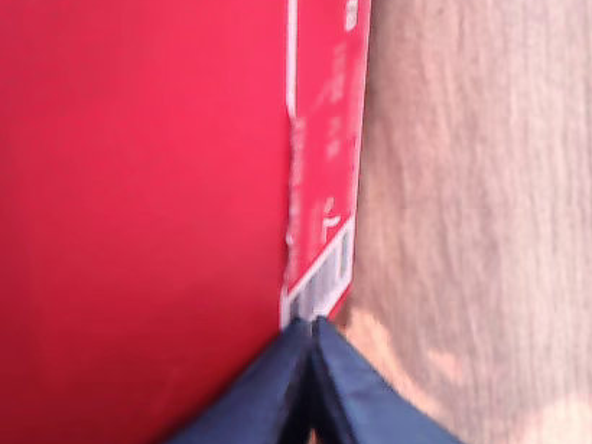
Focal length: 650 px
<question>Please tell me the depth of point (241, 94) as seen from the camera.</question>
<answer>0.088 m</answer>
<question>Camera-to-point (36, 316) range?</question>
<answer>0.062 m</answer>
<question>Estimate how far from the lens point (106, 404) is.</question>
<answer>0.075 m</answer>
